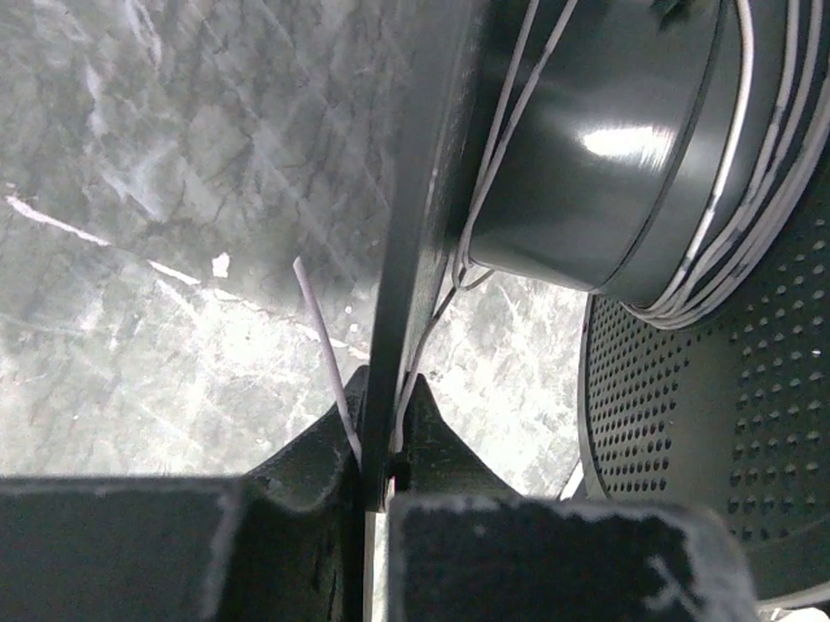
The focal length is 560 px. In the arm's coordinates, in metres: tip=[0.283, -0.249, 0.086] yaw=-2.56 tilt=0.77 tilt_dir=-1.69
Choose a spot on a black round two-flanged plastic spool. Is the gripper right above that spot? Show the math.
Black round two-flanged plastic spool: pixel (778, 415)
Where the gripper would land: (291, 302)
Offset right in the image ~ 0.030 m
Offset up in the image ~ 0.018 m, ignoring height (the point only appears below the landing spot because of the viewpoint)
Image right, in the arm's axes = (cos(yaw), sin(yaw)) = (cos(-2.56), sin(-2.56)) = (-0.836, -0.549)
Image up, in the arm's axes = (-sin(yaw), cos(yaw)) = (0.549, -0.836)
Move = offset right * image right + offset up * image up = 0.030 * (-0.836, -0.549) + 0.018 * (0.549, -0.836) = (-0.015, -0.032) m
Goal = tip + move = (0.283, -0.249) + (-0.015, -0.032) = (0.268, -0.281) m
Length of the move = sqrt((-0.015)**2 + (-0.032)**2) = 0.035 m
Lined up (within 0.02 m)? 0.035 >= 0.02, so no
